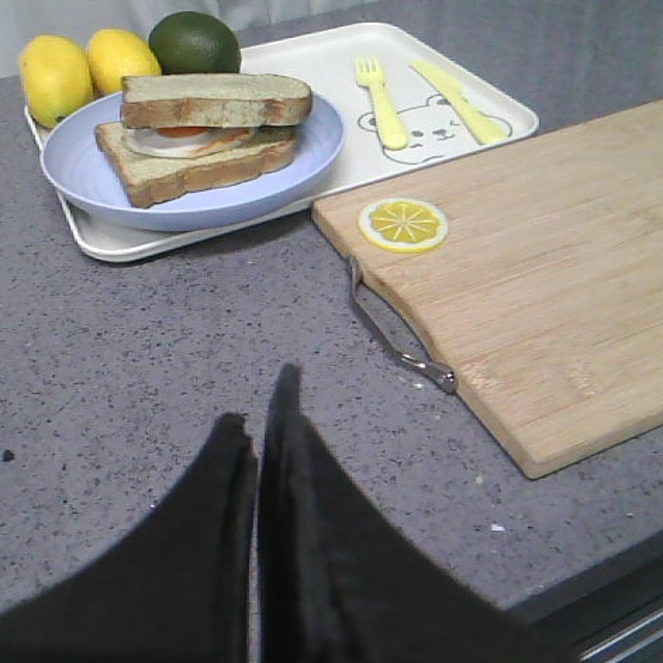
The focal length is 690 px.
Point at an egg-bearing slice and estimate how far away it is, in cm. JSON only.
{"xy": [148, 141], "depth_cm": 50.4}
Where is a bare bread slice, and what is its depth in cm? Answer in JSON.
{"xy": [207, 99], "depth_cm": 47.6}
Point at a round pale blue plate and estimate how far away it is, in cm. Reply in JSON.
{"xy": [79, 172], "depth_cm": 52.9}
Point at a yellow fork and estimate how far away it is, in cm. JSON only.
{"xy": [370, 73], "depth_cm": 64.6}
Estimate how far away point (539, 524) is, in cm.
31.6
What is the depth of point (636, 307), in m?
0.393
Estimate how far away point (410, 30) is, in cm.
74.5
